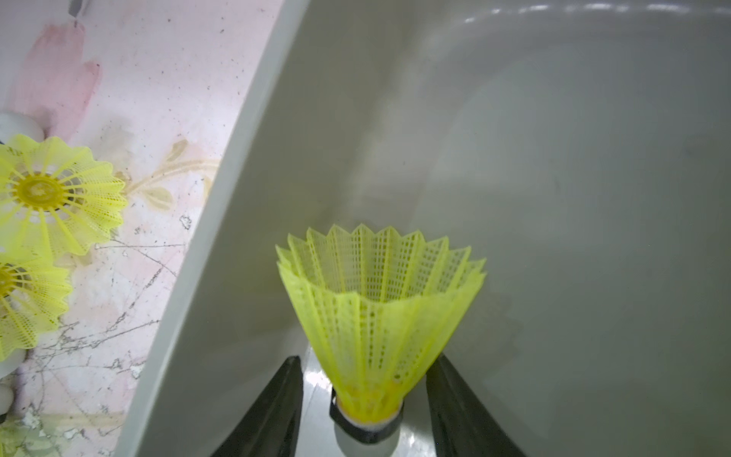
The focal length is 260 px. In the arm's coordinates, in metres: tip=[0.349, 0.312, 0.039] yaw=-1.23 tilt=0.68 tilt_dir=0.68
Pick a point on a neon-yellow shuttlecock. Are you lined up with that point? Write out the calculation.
Neon-yellow shuttlecock: pixel (375, 317)
Going straight down, the gripper lands at: (363, 369)
Gap right in the image ≈ 0.011 m
Gap up in the image ≈ 0.023 m
Image right, in the arm's axes = (cos(yaw), sin(yaw)) = (cos(-1.23), sin(-1.23)) = (0.334, -0.942)
Image up, in the arm's axes = (-sin(yaw), cos(yaw)) = (0.942, 0.334)
Move = gap right × image right + gap up × image up = 0.011 × (0.334, -0.942) + 0.023 × (0.942, 0.334) = (0.025, -0.003) m
New position = tip + move = (0.349, 0.312) + (0.025, -0.003) = (0.374, 0.309) m
Distance to move = √(0.025² + (-0.003)²) = 0.025 m
Lined up (within 0.02 m)? 0.025 ≥ 0.02, so no
